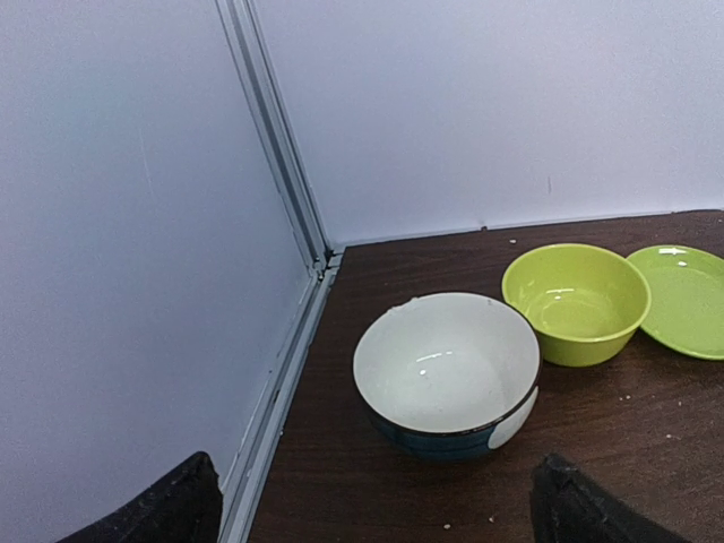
Query: How much further along its pointing direction must the tool tip go to reach the level of the lime green bowl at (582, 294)?
Result: 19.8cm
Query: Find the left/right offset of the lime green bowl relative to the tips of the gripper.
Result: right by 17.5cm
